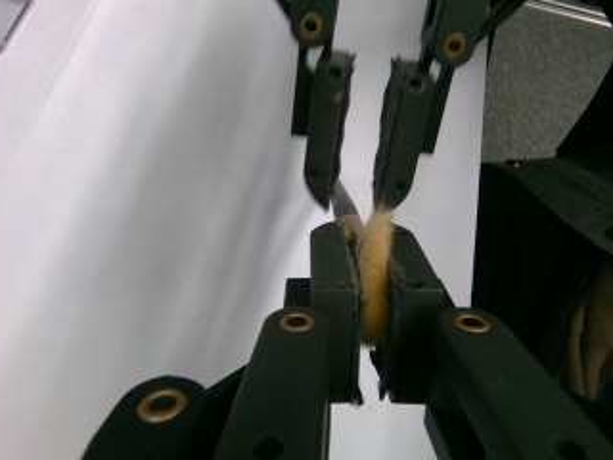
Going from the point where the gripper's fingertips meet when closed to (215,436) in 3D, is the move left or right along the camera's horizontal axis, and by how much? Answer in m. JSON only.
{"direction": "left", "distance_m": 0.027}

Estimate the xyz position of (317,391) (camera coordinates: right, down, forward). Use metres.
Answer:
(0.001, 0.022, 0.057)

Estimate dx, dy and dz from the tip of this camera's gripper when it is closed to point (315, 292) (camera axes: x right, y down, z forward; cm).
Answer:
(-1.2, 0.4, -3.3)

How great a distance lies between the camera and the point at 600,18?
3.719 ft

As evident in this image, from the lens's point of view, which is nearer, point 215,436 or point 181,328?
point 215,436

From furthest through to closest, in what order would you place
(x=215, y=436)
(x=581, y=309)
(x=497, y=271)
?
1. (x=497, y=271)
2. (x=581, y=309)
3. (x=215, y=436)

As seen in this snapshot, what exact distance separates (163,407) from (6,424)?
7.06 inches

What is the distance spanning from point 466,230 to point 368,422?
11.2cm

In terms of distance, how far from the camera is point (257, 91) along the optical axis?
24.9cm

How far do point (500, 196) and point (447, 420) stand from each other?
0.318m

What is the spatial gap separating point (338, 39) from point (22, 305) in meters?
0.231

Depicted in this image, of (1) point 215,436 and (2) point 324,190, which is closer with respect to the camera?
(1) point 215,436

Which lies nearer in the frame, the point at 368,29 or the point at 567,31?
the point at 368,29

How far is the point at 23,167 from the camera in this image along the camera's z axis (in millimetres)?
225

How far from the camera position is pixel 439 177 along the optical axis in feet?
0.775

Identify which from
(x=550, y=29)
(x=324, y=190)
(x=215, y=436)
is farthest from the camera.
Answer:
(x=550, y=29)

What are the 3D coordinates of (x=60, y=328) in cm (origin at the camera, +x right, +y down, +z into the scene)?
(-11.6, 4.7, 19.9)

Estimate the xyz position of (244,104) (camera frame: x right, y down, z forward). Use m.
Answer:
(-0.036, -0.073, 0.245)

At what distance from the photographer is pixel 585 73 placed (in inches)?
42.23

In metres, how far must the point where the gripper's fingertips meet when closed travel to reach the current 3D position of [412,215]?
0.124

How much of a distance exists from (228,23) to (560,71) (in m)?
1.119

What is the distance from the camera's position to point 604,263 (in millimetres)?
294

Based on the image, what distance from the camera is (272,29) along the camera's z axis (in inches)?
10.40

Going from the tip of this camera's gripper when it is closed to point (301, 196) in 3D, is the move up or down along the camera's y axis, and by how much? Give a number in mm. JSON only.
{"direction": "up", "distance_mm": 26}

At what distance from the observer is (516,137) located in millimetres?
988

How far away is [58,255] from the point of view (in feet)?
0.690

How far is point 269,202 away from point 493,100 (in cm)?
98.2
